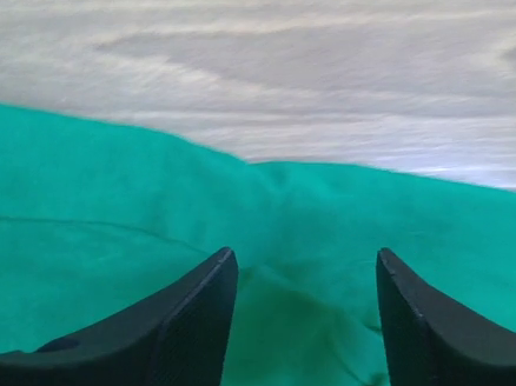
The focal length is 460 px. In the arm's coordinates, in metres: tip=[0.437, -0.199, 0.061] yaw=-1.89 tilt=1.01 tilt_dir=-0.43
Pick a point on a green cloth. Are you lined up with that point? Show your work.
Green cloth: pixel (73, 217)
Where the gripper would land if lowered straight down: (289, 260)
Error right in the picture ≈ -0.083 m
Error up in the picture ≈ 0.017 m
Picture right, in the arm's axes = (cos(yaw), sin(yaw)) = (cos(-1.89), sin(-1.89)) = (-0.314, -0.949)
Picture up, in the arm's axes = (-sin(yaw), cos(yaw)) = (0.949, -0.314)
Move = error right * picture right + error up * picture up = -0.083 * (-0.314, -0.949) + 0.017 * (0.949, -0.314) = (0.042, 0.073) m
Goal = tip + move = (0.437, -0.199) + (0.042, 0.073) = (0.479, -0.126) m
Distance to move = sqrt(0.042^2 + 0.073^2) = 0.084 m
Lined up (within 0.02 m)? 0.084 >= 0.02, so no
